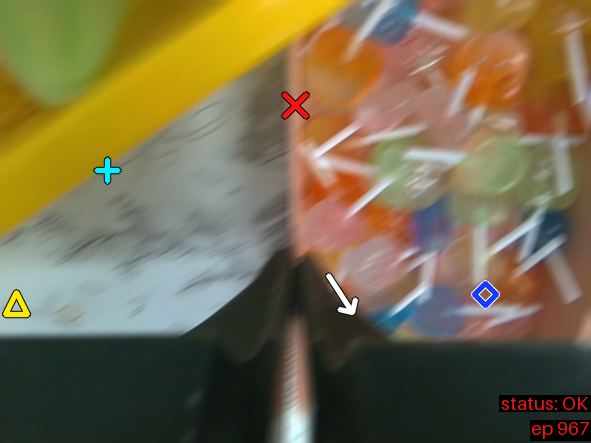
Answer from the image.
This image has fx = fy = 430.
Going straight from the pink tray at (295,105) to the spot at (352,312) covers 7 cm.
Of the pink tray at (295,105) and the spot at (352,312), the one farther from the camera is the pink tray at (295,105).
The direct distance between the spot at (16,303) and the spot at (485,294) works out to 18 cm.
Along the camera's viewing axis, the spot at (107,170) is 15 cm out.
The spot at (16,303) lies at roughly 16 cm from the camera.
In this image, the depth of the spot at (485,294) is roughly 17 cm.
